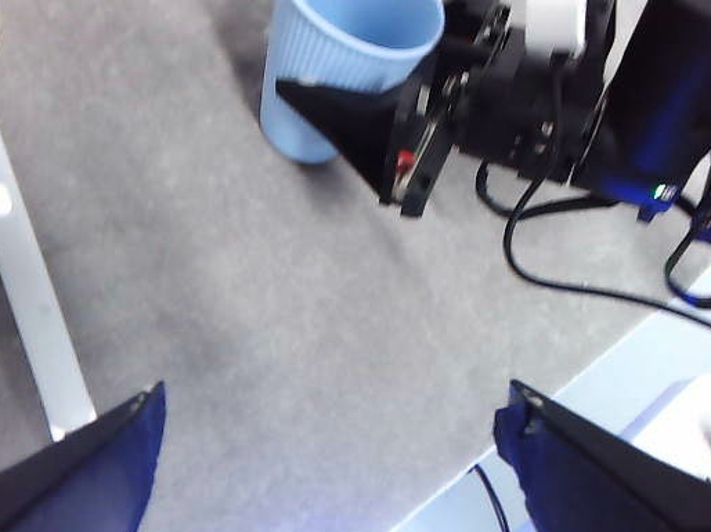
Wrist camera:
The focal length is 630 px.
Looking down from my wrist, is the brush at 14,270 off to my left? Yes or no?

Yes

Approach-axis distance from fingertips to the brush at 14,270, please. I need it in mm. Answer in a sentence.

The brush at 14,270 lies ahead of the gripper tips, along the gripper axis, by 173 mm.

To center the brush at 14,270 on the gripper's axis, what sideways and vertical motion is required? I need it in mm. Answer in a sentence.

To center the brush at 14,270 on the tool axis, the gripper moves 151 mm left and 29 mm down.

